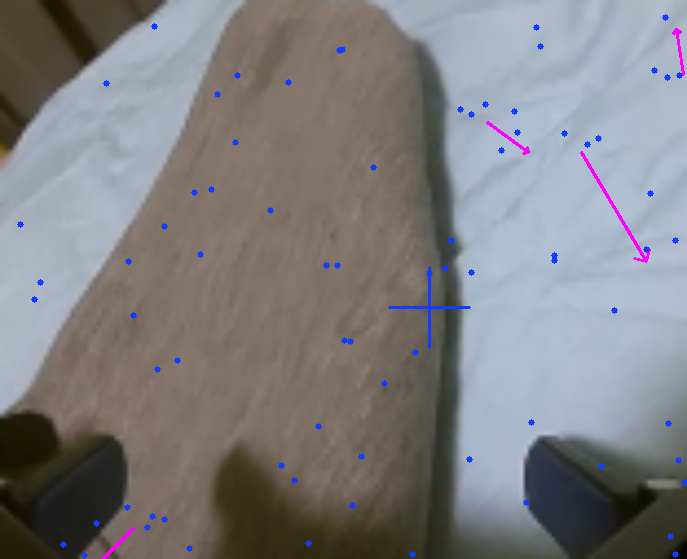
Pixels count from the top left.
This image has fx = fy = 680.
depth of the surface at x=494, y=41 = 9.3 inches
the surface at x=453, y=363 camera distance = 7.3 inches
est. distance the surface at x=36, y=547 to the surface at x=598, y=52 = 8.5 inches
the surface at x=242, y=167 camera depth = 9.1 inches
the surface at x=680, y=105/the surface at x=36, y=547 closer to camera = The surface at x=36, y=547
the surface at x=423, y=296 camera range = 7.1 inches
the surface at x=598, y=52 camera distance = 8.2 inches
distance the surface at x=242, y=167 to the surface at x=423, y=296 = 3.5 inches
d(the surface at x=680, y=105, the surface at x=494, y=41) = 3.1 inches
